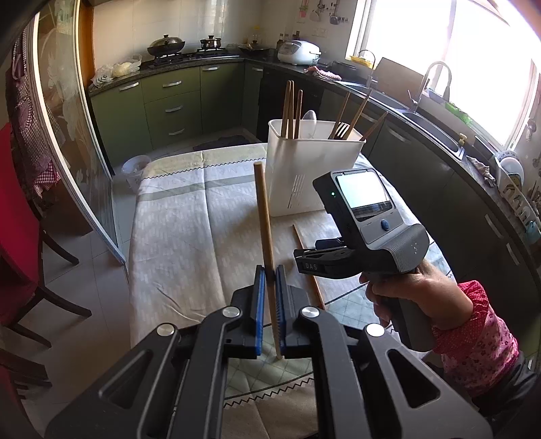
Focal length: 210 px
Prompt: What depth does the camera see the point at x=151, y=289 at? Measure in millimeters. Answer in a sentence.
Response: Seen from the camera, the point at x=151, y=289 lies at a depth of 257 millimeters.

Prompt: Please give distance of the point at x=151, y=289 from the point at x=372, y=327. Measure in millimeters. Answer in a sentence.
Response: The actual distance between the point at x=151, y=289 and the point at x=372, y=327 is close to 288 millimeters.

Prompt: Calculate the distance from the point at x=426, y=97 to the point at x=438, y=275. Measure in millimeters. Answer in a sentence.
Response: Between the point at x=426, y=97 and the point at x=438, y=275, the distance is 1416 millimeters.

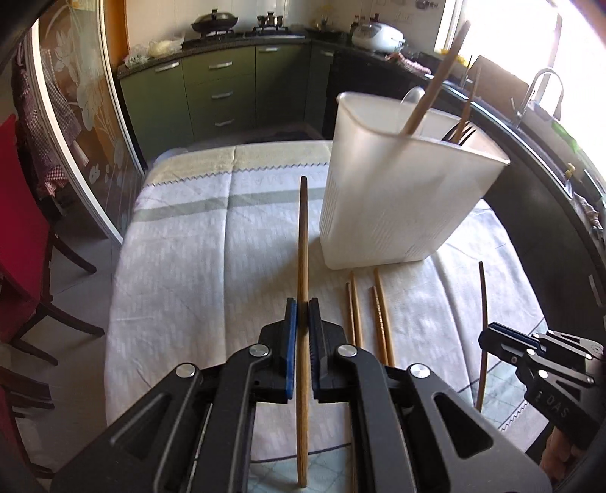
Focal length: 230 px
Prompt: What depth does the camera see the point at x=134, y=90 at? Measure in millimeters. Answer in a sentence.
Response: Seen from the camera, the point at x=134, y=90 lies at a depth of 872 millimeters.

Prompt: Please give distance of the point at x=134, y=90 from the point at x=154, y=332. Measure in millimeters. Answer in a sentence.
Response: The actual distance between the point at x=134, y=90 and the point at x=154, y=332 is close to 1496 millimeters.

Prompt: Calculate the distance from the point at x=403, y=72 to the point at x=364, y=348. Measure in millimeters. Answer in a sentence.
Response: Between the point at x=403, y=72 and the point at x=364, y=348, the distance is 1078 millimeters.

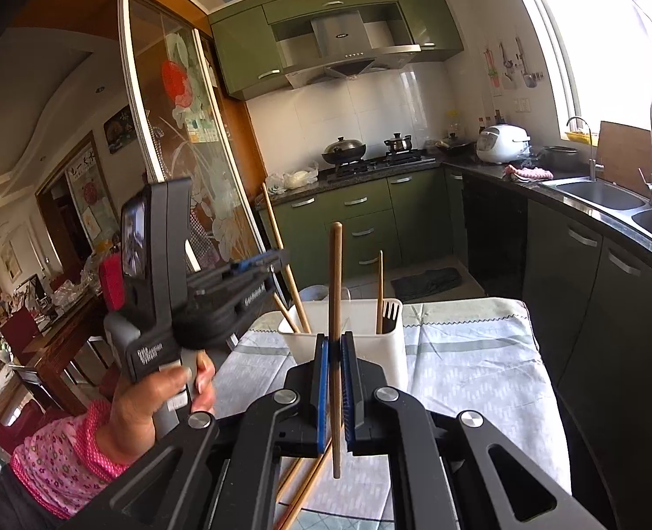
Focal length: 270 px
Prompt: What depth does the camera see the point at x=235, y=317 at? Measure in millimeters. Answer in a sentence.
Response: Seen from the camera, the point at x=235, y=317 lies at a depth of 155 millimeters.

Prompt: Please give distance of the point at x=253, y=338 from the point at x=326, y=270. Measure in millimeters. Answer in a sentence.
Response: The actual distance between the point at x=253, y=338 and the point at x=326, y=270 is close to 1403 millimeters.

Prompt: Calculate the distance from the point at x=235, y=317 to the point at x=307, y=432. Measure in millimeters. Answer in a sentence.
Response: Between the point at x=235, y=317 and the point at x=307, y=432, the distance is 102 millimeters.

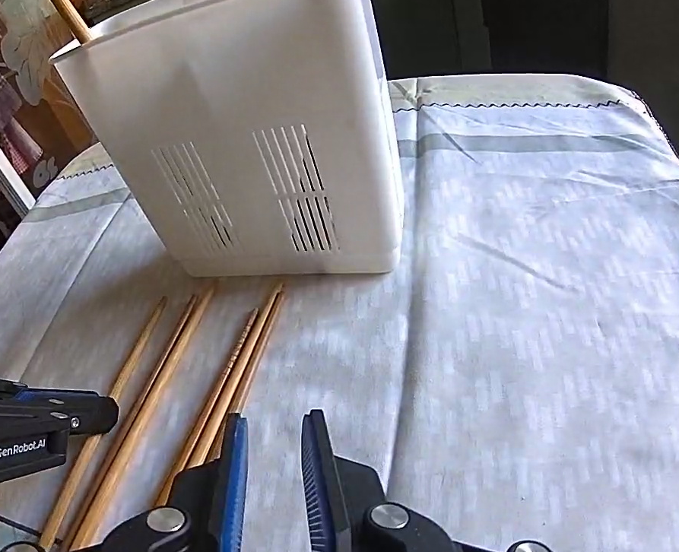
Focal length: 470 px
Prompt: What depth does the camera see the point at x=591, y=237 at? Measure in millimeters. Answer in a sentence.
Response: Seen from the camera, the point at x=591, y=237 lies at a depth of 243 millimeters.

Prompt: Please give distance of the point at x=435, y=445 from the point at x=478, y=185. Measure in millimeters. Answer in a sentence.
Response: The actual distance between the point at x=435, y=445 and the point at x=478, y=185 is close to 173 millimeters.

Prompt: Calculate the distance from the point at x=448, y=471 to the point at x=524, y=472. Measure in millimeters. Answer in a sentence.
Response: Between the point at x=448, y=471 and the point at x=524, y=472, the distance is 32 millimeters.

